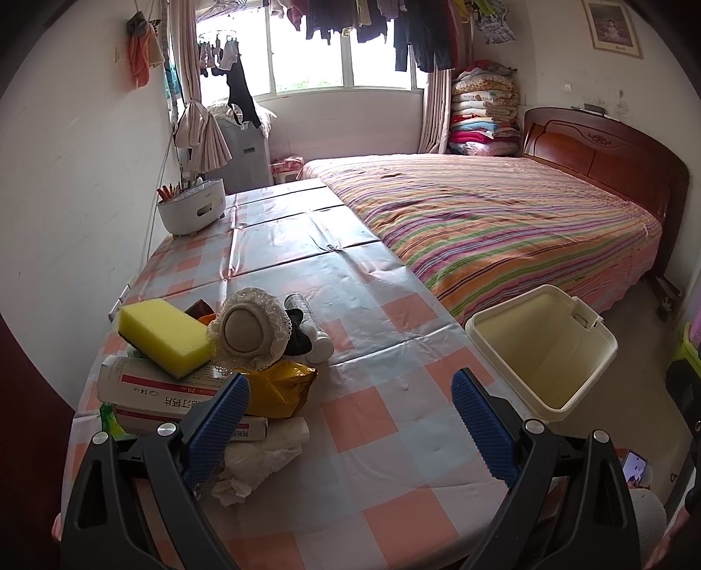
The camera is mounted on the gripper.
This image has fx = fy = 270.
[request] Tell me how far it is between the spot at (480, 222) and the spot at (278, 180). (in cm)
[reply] 213.4 centimeters
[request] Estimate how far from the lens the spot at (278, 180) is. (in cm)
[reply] 223.6 centimeters
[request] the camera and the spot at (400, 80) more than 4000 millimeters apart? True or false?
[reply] False
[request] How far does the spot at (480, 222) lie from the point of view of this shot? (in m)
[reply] 0.550 meters
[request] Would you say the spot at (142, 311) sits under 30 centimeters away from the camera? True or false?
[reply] True
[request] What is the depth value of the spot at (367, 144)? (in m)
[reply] 2.569 meters
